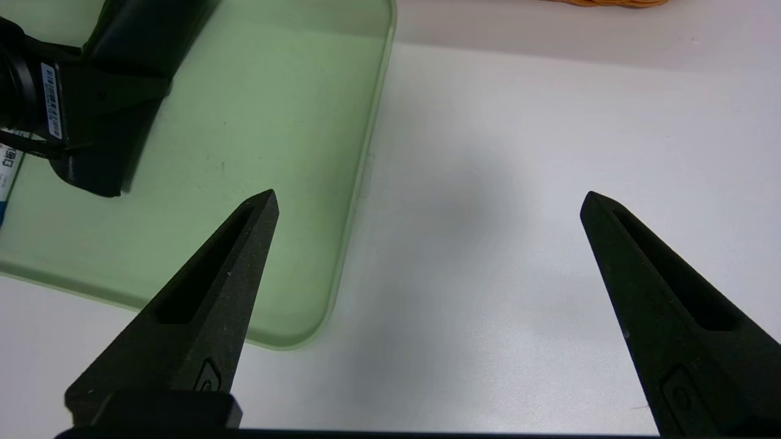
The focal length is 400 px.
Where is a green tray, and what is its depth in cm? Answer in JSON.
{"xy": [359, 153], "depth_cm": 27.7}
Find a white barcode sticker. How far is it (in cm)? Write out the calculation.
Pixel: (50, 101)
Opposite edges: (47, 64), (55, 137)
Apparent span = √((55 - 47)² + (137 - 64)²) = 73 px
Actual span ≈ 4.2 cm
Depth = focal length · actual span / apparent span = 400 · 4.2 / 73 = 23.0 cm
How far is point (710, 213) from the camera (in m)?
0.238
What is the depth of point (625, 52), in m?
0.259
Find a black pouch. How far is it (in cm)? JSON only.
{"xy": [146, 30], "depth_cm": 27.1}
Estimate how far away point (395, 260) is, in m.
0.265
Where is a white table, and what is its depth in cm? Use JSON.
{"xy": [518, 183], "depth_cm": 25.9}
